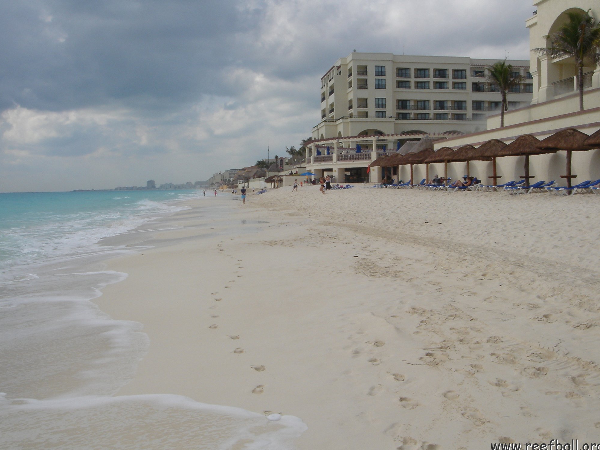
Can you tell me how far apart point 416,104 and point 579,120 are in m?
42.1

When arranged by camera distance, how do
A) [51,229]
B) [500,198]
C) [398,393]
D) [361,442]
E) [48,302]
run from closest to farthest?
[361,442], [398,393], [48,302], [500,198], [51,229]

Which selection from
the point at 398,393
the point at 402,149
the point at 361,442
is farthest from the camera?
the point at 402,149

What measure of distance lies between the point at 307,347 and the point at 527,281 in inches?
154

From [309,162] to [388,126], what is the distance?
42.0 ft

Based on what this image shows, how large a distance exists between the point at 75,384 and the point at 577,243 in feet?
29.1

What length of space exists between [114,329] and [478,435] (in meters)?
4.61

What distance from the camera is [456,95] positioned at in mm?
57335

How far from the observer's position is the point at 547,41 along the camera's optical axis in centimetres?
2550

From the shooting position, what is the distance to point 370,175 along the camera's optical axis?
131 feet

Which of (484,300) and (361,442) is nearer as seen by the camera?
(361,442)

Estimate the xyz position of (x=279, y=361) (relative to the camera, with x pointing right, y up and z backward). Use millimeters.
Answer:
(-210, -1416, -4073)

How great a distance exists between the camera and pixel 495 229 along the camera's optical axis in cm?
1014

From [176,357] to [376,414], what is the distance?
2.37m

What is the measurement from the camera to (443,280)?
659cm

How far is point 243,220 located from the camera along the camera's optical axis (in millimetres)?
20052

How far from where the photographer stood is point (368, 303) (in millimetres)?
5642

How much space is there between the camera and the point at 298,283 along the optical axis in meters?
7.03

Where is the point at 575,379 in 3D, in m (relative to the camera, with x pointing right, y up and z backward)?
(2.37, -1.33, -3.37)

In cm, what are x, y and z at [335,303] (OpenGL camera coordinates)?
(53, -115, -580)

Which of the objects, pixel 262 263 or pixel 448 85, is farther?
pixel 448 85

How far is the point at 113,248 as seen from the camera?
13.3 meters

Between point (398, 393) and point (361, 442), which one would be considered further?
point (398, 393)
